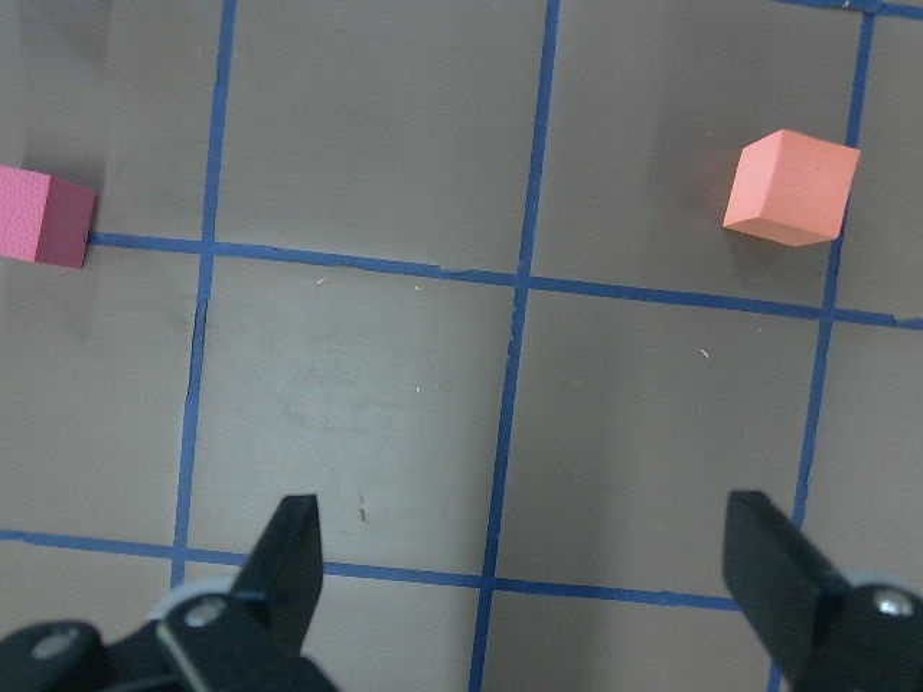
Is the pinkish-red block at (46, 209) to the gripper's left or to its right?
Left

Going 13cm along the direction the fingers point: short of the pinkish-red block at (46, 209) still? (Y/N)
Y

